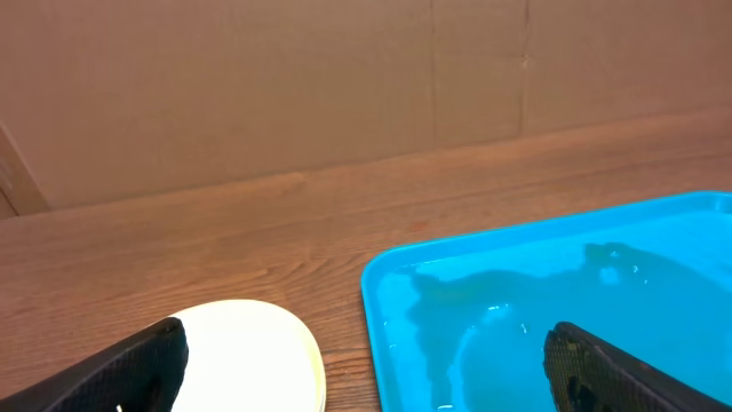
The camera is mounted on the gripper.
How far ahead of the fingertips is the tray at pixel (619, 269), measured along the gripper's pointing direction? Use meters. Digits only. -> 0.200
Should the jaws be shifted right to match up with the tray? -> yes
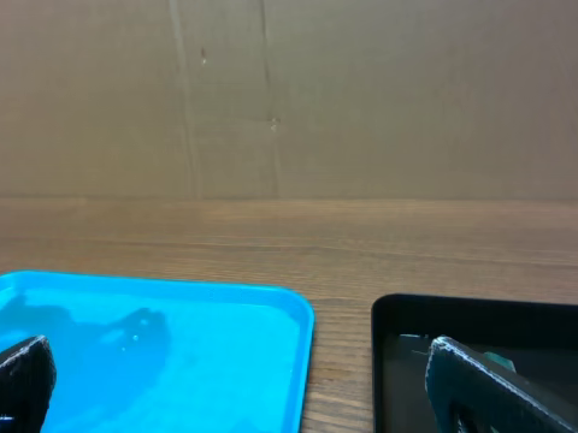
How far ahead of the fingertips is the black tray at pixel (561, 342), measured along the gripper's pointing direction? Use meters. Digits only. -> 0.163
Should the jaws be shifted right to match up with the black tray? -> yes
